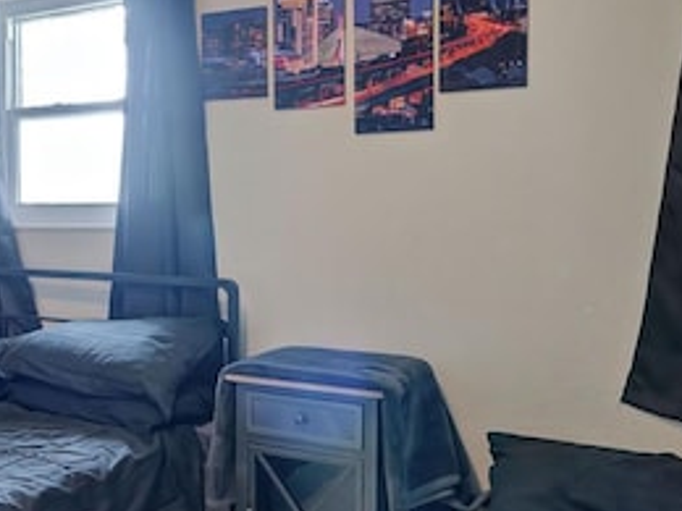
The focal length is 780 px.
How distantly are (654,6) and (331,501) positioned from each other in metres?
1.62

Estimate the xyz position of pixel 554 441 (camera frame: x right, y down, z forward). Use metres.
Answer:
(0.60, 0.54, 2.32)

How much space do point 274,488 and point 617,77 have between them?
151 centimetres

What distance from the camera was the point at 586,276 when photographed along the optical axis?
2.34 meters

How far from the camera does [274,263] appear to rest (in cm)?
270

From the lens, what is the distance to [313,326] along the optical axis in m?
2.65

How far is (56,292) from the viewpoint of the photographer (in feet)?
10.0

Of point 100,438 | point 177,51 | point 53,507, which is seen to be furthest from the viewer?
point 177,51

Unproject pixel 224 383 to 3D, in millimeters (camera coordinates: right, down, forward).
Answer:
(-355, 386, 2283)

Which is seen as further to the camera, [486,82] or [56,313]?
[56,313]

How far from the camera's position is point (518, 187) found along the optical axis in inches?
94.9

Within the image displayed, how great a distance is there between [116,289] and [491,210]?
1.38 metres

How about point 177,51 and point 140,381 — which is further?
point 177,51

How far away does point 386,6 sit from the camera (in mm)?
2534

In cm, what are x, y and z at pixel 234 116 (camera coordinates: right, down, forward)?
(-39, -48, 274)

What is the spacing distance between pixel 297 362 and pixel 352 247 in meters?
0.49

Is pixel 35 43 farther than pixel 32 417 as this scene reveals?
Yes

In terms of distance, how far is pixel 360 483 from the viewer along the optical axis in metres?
2.10

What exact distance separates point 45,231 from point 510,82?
1.87 m

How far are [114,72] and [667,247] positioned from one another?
2.06 metres

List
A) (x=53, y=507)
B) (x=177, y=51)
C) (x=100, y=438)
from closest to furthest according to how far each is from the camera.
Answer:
(x=53, y=507)
(x=100, y=438)
(x=177, y=51)

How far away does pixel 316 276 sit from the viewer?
8.65 ft
